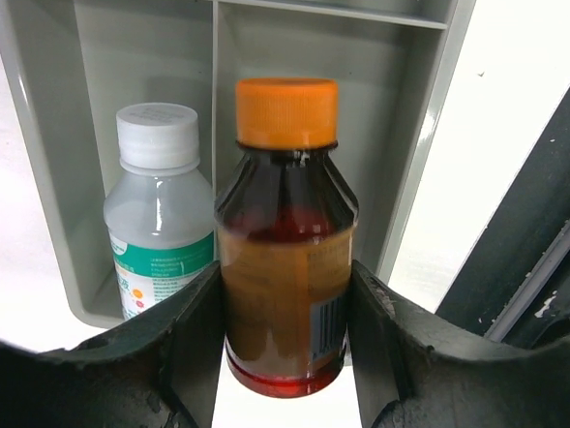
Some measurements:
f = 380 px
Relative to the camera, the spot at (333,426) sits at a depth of 0.26 m.
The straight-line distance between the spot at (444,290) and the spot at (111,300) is 0.17 m.
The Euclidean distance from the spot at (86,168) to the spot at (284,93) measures 0.12 m.
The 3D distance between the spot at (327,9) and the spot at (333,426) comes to 0.26 m.
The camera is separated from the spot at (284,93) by 0.09 m.
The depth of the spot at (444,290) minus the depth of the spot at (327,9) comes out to 0.09 m.
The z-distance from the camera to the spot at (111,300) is 0.19 m.
